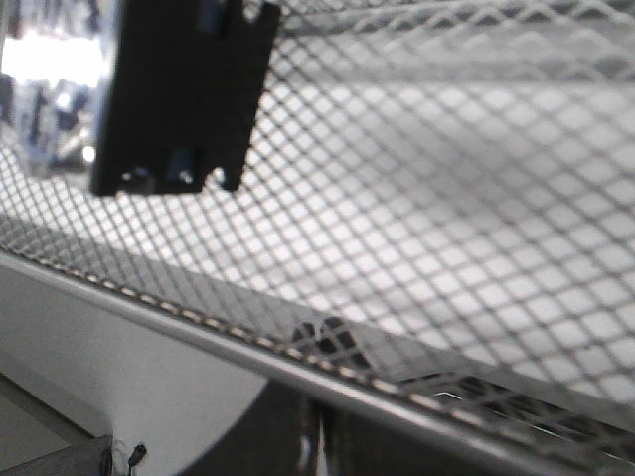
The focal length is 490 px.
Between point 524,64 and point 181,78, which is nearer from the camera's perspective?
point 181,78

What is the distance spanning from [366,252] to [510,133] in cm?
6.5

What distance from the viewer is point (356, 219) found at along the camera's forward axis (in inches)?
7.40

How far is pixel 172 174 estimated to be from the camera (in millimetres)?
117

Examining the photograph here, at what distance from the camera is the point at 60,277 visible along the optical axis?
0.421ft

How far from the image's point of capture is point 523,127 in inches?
6.07

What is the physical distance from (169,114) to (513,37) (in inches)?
4.39

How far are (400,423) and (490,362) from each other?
0.11m

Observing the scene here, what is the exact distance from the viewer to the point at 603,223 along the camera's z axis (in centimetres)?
14.3

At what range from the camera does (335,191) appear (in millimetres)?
193

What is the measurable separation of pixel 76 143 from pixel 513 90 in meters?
0.13

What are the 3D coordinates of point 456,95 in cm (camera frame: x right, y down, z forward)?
(4.7, -4.8, 16.6)

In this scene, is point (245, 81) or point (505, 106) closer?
point (245, 81)

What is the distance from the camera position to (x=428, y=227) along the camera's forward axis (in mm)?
171

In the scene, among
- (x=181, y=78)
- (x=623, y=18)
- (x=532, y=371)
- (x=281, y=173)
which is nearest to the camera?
(x=181, y=78)

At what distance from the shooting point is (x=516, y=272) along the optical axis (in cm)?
15.6

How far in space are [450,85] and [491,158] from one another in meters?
0.03

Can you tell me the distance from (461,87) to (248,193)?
101 mm

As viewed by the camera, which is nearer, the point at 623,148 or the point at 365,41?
the point at 623,148

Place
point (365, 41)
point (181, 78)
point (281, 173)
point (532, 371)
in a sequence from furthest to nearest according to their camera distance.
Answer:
point (281, 173) → point (365, 41) → point (532, 371) → point (181, 78)

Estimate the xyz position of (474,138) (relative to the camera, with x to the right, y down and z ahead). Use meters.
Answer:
(0.052, -0.033, 0.163)

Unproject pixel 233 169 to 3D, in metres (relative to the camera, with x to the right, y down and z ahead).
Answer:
(-0.022, -0.018, 0.129)

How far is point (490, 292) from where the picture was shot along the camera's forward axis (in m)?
0.16
